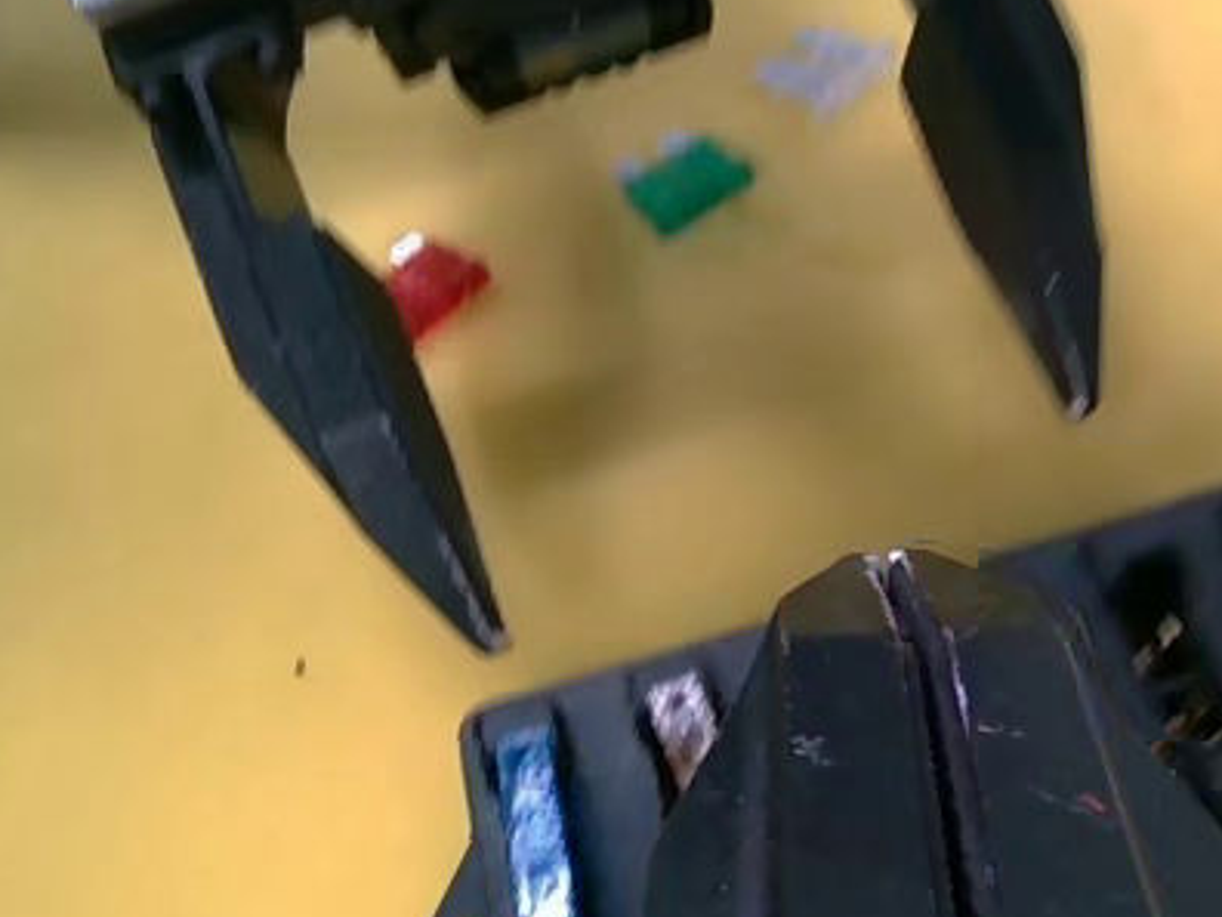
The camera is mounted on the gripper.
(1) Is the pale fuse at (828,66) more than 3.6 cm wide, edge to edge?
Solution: no
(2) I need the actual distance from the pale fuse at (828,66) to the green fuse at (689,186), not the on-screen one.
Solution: Around 3.8 cm.
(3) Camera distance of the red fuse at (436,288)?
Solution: It's 18.0 cm away.
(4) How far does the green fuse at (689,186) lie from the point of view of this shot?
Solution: It's about 19.1 cm away.
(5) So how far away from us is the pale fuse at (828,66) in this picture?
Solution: I'd estimate 20.8 cm.
